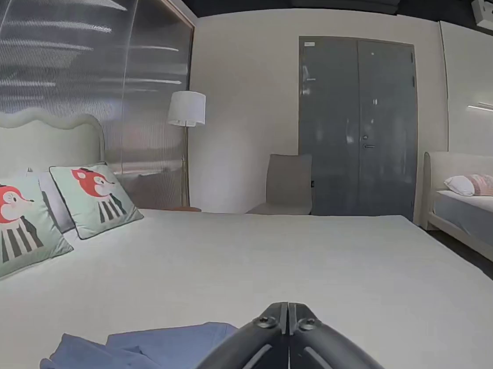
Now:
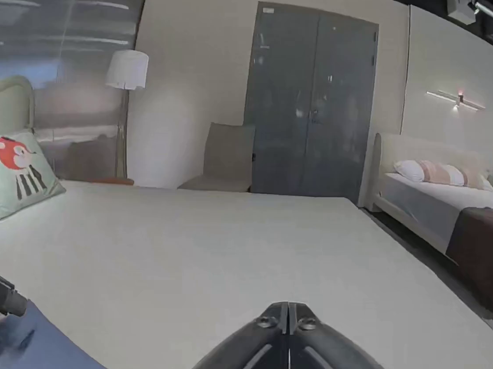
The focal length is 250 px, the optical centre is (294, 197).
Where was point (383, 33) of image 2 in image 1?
[418, 53]
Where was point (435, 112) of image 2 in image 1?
[478, 125]
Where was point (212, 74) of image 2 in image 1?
[265, 109]
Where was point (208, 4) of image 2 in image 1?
[253, 43]
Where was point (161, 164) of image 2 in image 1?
[223, 194]
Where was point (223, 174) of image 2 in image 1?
[285, 201]
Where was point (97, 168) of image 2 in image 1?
[163, 199]
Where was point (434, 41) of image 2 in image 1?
[468, 53]
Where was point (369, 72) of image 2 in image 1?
[411, 93]
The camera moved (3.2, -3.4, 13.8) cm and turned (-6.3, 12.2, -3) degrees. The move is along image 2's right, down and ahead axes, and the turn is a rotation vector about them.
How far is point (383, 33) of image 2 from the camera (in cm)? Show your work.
Match in image 1: (418, 53)
Lens distortion: too large to triangulate
Estimated depth ~ 252.4 cm
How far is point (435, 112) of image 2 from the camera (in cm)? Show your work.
Match in image 1: (478, 125)
Lens distortion: too large to triangulate
Estimated depth ~ 284.1 cm
